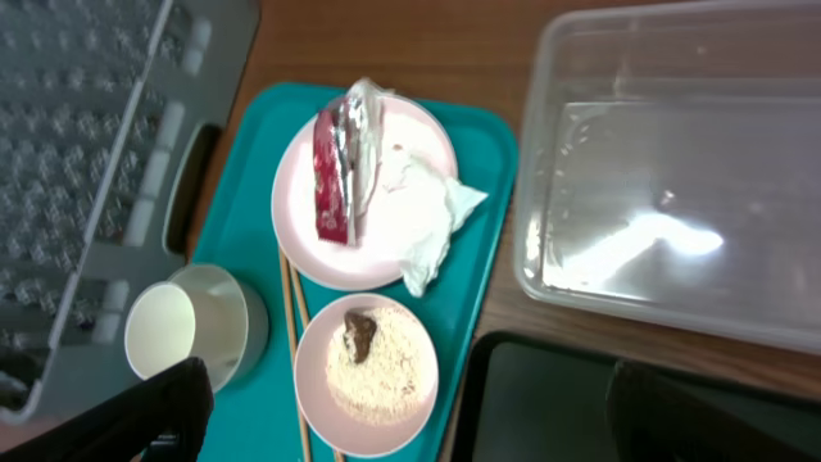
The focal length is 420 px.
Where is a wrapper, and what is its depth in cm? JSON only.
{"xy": [341, 167], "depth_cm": 36.6}
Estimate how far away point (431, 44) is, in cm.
41.8
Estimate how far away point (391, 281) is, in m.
0.373
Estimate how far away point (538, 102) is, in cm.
26.1
